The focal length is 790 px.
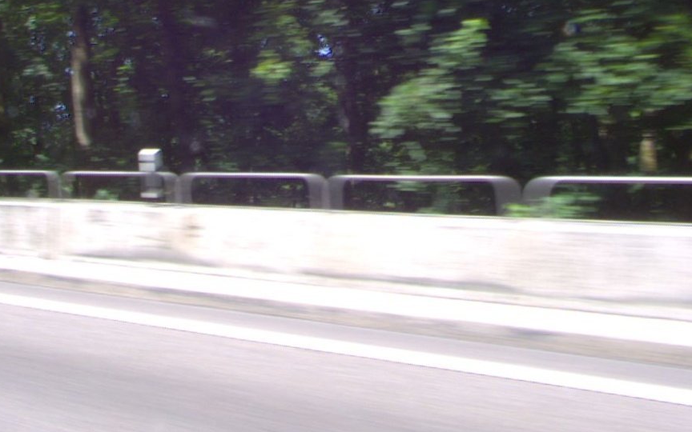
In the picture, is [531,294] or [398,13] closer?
[531,294]

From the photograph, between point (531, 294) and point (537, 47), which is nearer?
point (531, 294)

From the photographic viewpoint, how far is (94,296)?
338 inches

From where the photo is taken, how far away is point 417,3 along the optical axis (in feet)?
39.8

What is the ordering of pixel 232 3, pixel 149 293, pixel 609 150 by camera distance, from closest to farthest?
pixel 149 293 < pixel 232 3 < pixel 609 150

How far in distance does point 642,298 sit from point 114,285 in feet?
17.4

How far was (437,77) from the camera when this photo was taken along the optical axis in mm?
11863

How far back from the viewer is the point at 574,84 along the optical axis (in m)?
11.5

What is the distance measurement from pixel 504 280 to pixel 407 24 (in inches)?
235

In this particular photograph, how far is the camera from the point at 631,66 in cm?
1132

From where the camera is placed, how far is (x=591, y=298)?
274 inches

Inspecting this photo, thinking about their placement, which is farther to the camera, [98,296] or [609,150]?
[609,150]

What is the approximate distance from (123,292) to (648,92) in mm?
7185

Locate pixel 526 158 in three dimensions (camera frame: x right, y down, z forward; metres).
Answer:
(6.41, -2.02, 28.83)

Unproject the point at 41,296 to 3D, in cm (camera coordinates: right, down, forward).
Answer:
(-337, 86, 853)

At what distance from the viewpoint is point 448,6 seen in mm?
11874

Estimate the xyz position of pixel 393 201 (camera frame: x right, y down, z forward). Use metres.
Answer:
(0.94, -0.31, 16.18)

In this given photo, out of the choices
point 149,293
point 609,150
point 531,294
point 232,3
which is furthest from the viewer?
point 609,150

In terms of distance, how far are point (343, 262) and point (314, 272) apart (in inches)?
14.0

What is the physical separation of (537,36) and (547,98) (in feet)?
5.31

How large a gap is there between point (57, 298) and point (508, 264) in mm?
4757

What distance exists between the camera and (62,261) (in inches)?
392

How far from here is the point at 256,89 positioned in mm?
12270
